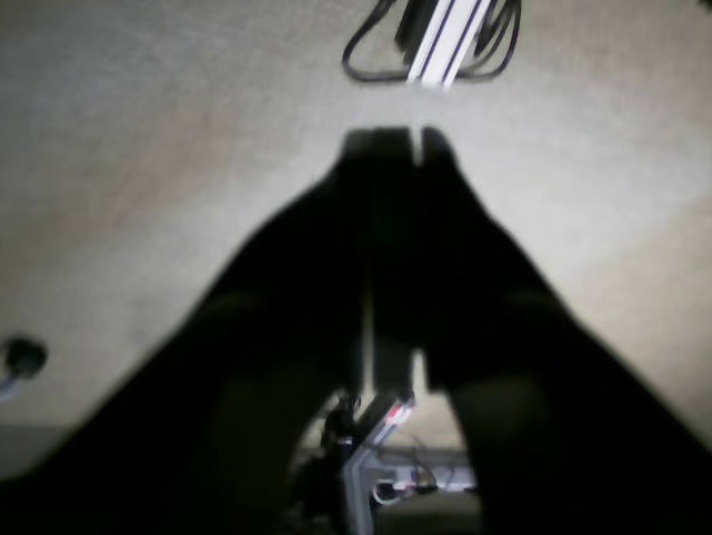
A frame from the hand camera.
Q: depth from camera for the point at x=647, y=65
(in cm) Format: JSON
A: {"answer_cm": 82.0}
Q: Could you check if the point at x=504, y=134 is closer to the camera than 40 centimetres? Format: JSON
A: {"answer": false}
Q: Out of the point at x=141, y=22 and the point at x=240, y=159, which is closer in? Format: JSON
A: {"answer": "point at x=141, y=22"}
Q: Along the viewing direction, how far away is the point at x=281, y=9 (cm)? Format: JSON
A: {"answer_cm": 73.9}
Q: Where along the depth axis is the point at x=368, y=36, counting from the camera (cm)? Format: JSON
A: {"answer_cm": 77.0}
